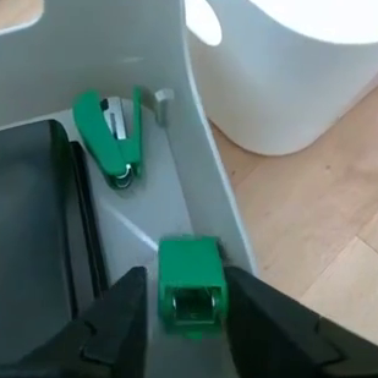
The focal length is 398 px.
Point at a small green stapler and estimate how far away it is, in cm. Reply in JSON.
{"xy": [191, 280], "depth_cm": 9.9}
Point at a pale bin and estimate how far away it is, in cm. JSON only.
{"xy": [120, 42], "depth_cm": 14.0}
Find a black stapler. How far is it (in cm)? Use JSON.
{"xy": [22, 233], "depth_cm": 11.2}
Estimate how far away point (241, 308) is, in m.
0.089
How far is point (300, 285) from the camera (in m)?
0.149
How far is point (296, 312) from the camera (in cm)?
7.7
